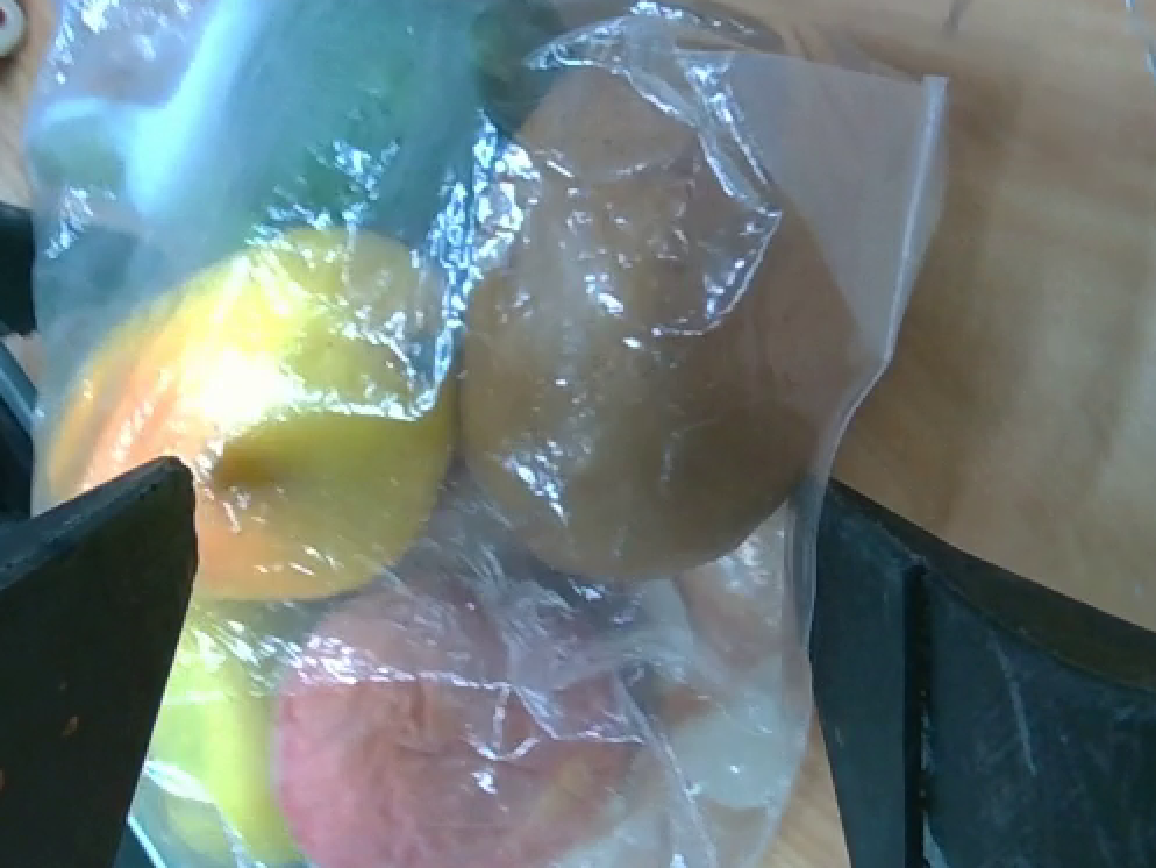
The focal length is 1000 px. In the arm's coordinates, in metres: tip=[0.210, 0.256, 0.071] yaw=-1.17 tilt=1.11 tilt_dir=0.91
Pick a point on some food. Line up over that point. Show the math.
Food: pixel (268, 380)
Where the gripper would land: (490, 485)
Gap right in the picture ≈ -0.020 m
Gap up in the picture ≈ 0.015 m
Picture right, in the arm's axes = (cos(yaw), sin(yaw)) = (cos(-1.17), sin(-1.17)) = (0.390, -0.921)
Picture up, in the arm's axes = (-sin(yaw), cos(yaw)) = (0.921, 0.390)
Move = gap right × picture right + gap up × picture up = -0.020 × (0.390, -0.921) + 0.015 × (0.921, 0.390) = (0.006, 0.024) m
Target = tip + move = (0.210, 0.256) + (0.006, 0.024) = (0.216, 0.280) m
Distance to move = √(0.006² + 0.024²) = 0.025 m
Lined up already (within 0.02 m)? 0.025 ≥ 0.02, so no
